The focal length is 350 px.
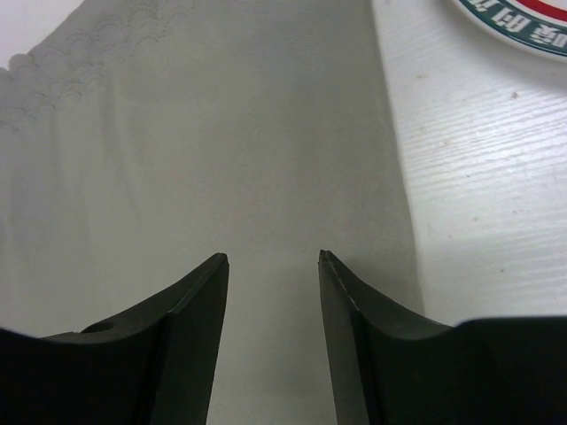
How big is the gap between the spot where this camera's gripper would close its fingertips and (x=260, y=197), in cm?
8.4

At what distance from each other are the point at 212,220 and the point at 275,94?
9.5 cm

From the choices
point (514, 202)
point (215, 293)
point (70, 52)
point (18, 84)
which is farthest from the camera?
point (18, 84)

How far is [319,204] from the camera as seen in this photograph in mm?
210

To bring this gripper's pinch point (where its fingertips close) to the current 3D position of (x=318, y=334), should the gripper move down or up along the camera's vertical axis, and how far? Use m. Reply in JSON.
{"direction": "down", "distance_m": 0.052}

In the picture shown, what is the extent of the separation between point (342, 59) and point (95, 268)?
0.868 ft

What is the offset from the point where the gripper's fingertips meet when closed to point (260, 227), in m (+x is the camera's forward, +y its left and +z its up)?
(0.078, 0.011, 0.011)

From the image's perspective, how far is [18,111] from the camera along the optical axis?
0.357m

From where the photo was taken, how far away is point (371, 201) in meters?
0.200

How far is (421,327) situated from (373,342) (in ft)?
0.047

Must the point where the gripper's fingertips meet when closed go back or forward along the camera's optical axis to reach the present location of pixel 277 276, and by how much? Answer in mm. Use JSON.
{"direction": "forward", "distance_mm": 72}

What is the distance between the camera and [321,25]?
0.697 feet

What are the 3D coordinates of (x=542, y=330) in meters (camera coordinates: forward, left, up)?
(0.033, -0.024, -0.011)

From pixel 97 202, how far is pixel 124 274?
2.70 inches

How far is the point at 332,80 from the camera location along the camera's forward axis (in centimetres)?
20.9

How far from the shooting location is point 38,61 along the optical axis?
1.115 ft

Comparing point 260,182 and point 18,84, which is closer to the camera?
point 260,182

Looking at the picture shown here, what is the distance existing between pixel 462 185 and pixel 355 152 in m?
0.060

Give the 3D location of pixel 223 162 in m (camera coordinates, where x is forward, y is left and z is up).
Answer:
(0.240, 0.042, 0.036)

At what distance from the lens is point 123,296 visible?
290 mm

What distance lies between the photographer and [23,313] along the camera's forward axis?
0.361 m

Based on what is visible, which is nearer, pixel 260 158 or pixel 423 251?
pixel 423 251

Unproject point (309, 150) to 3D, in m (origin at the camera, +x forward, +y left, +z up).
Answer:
(0.213, -0.015, 0.039)

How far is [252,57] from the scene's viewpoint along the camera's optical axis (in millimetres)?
232

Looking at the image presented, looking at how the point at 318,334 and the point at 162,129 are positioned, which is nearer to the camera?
the point at 318,334

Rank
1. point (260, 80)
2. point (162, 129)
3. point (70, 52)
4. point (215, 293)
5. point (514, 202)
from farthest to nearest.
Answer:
1. point (70, 52)
2. point (162, 129)
3. point (260, 80)
4. point (514, 202)
5. point (215, 293)

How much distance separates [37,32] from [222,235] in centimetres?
31.6
